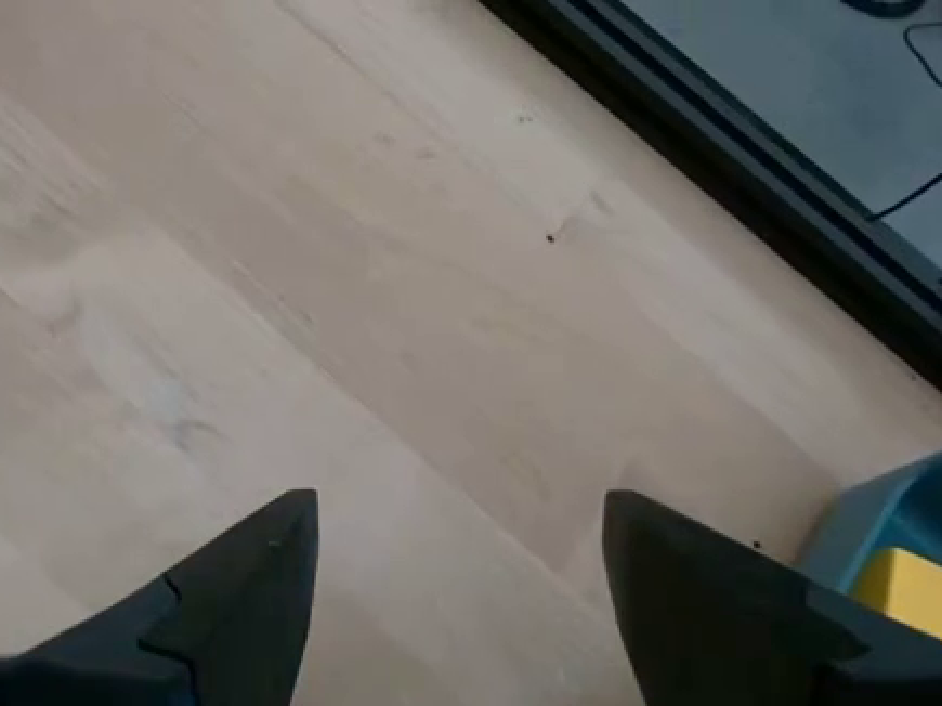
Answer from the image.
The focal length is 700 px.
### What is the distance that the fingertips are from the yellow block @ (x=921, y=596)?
172 millimeters

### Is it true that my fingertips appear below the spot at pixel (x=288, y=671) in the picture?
no

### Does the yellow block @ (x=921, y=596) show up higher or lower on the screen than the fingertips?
lower

